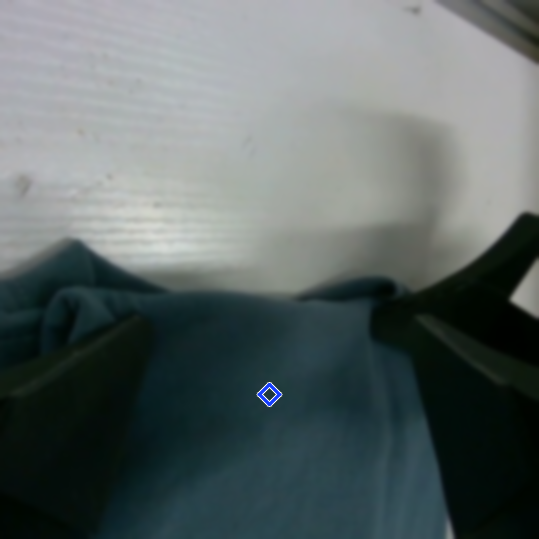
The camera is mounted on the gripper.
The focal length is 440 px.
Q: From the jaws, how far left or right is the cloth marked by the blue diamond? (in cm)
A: Close to 0.4 centimetres to the left.
